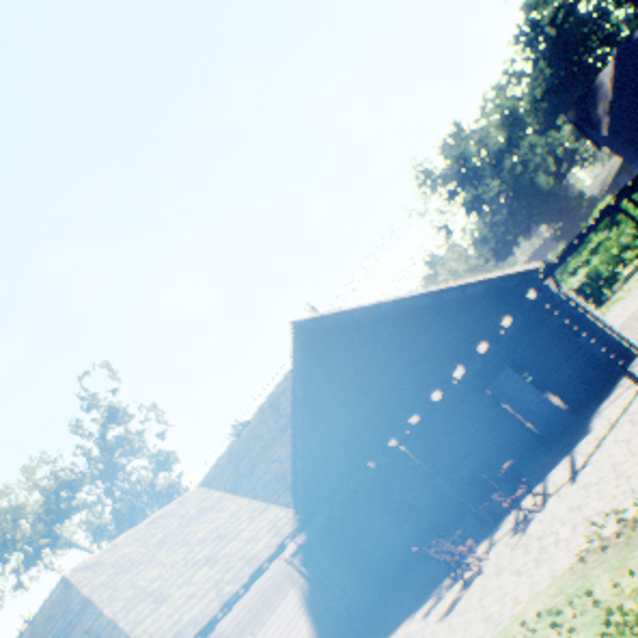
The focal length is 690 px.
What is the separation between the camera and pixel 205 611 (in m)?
15.8

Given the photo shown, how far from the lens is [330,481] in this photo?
2272 centimetres

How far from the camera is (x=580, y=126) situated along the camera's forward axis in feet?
245

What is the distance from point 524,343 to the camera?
20919 millimetres

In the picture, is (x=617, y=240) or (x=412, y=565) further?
(x=617, y=240)

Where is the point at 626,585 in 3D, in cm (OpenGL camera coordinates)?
(379, -345, -919)

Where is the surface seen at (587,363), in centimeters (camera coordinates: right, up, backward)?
(698, -147, -2054)

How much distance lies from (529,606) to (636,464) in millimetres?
3347

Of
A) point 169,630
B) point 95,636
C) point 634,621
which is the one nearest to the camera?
point 634,621

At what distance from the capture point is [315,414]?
2271cm

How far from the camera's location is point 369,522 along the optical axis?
22453 millimetres

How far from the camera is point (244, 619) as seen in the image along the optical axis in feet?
54.2

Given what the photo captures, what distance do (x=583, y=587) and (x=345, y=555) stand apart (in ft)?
44.1

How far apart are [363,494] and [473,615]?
967 centimetres

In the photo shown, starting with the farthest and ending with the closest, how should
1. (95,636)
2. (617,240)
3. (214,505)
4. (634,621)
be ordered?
(617,240) > (214,505) > (95,636) > (634,621)

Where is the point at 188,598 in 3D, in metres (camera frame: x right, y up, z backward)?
(-3.35, -7.31, -16.78)

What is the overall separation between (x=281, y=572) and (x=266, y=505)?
536 cm

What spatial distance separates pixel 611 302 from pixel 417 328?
16.2 meters

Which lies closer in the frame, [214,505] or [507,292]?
[507,292]

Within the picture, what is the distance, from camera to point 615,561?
1008cm

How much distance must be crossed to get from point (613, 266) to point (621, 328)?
12.1 m

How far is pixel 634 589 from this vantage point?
875cm

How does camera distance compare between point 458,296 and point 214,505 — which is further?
point 214,505
